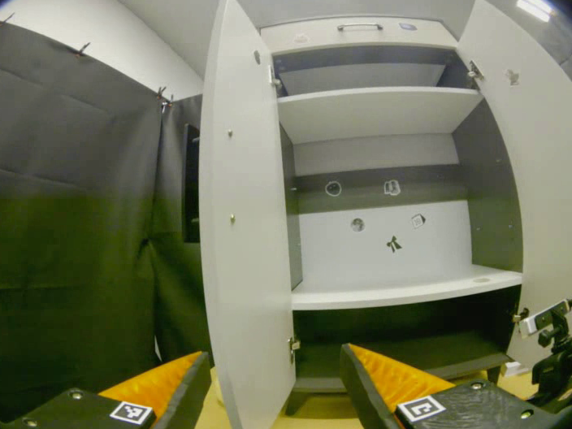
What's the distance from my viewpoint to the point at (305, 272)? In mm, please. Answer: Approx. 694 mm.
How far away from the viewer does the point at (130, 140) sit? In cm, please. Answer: Approx. 103.4 cm.
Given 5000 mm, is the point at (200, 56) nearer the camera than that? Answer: Yes.
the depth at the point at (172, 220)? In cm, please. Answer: Approx. 94.7 cm.
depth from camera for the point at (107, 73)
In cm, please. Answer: Approx. 92.4 cm.
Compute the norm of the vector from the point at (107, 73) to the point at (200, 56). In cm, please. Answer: Approx. 173.3 cm.
